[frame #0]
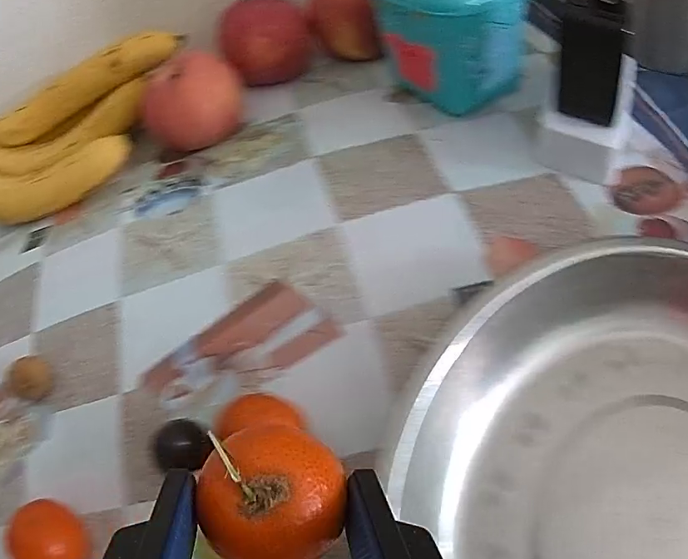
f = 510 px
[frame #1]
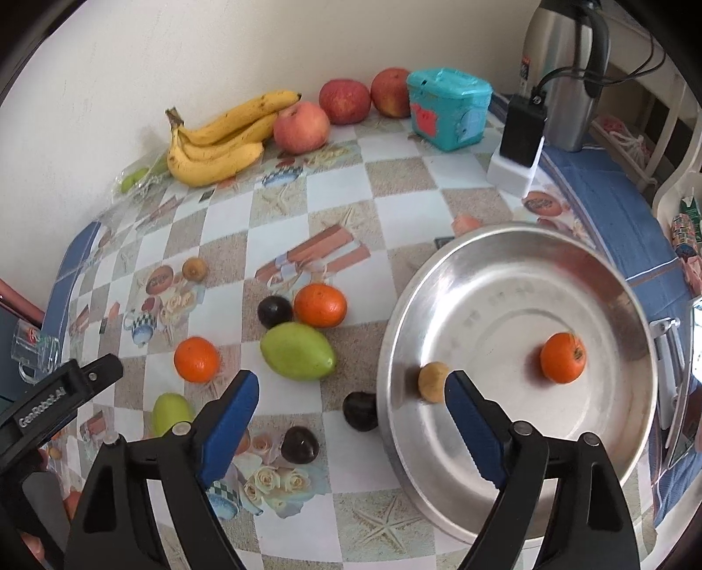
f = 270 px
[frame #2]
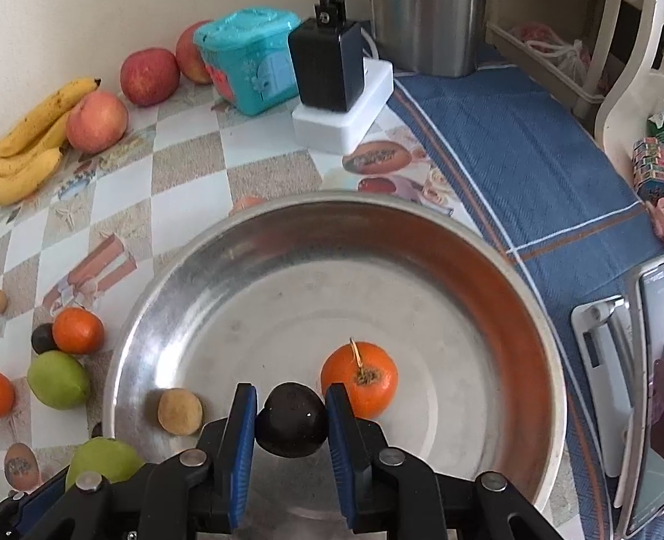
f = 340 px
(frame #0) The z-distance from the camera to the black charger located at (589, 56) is 221 millimeters.
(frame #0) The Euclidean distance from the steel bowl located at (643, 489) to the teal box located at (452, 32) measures 248 millimeters.
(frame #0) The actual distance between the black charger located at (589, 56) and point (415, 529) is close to 237 millimeters.
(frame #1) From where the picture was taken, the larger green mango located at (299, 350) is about 166 millimeters away.
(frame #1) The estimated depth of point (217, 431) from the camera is 68 millimeters.
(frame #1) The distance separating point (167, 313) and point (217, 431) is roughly 236 millimeters.
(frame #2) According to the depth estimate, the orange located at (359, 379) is 143 millimeters from the camera.
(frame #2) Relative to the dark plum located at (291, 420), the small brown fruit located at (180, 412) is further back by 46 millimeters.
